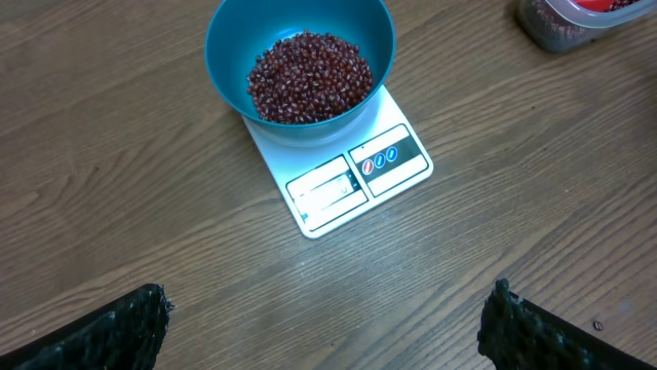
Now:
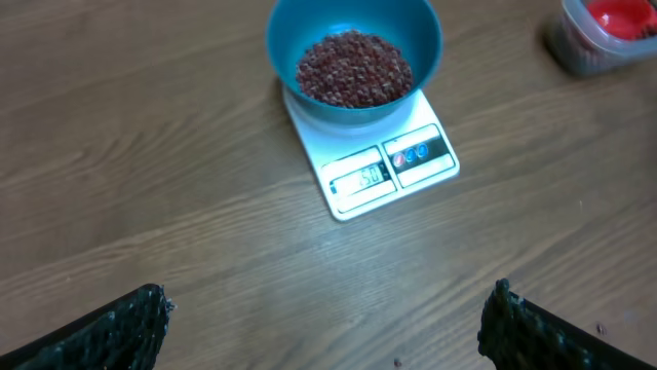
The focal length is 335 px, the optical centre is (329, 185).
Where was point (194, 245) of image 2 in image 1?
[162, 280]
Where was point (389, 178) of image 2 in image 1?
[359, 188]
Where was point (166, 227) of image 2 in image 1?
[132, 264]
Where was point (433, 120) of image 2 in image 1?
[401, 120]
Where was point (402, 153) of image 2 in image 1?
[371, 159]
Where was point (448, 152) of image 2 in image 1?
[420, 153]
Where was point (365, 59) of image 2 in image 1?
[320, 63]
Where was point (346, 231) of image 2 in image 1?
[319, 249]
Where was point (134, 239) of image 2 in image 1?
[100, 281]
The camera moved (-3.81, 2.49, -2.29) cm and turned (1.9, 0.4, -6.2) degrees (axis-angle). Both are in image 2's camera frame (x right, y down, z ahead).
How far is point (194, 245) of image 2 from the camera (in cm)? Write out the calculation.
Same point in image 1: (162, 280)
Lens distortion: small
Corrected for the turn = (162, 280) rotated by (-1.9, -0.4, 6.2) degrees = (148, 273)
Shift in x = 148 − 194 = -46 px
Pixels from centre = 148 − 329 = -181 px
Depth = (focal length × move right − pixels from centre × move ahead) ÷ shift = (335 × (-3.81) − (-181) × (-2.29)) ÷ (-46) = (-1276.35 − 414.49) ÷ (-46) = -1690.84 ÷ (-46) = 36.8 cm
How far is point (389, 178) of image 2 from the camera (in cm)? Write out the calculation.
Same point in image 1: (359, 188)
Lens distortion: small
Corrected for the turn = (359, 188) rotated by (-1.9, -0.4, 6.2) degrees = (356, 202)
Shift in x = 356 − 389 = -33 px
Pixels from centre = 356 − 329 = 27 px
Depth = (focal length × move right − pixels from centre × move ahead) ÷ shift = (335 × (-3.81) − 27 × (-2.29)) ÷ (-33) = (-1276.35 − (-61.83)) ÷ (-33) = -1214.52 ÷ (-33) = 36.8 cm
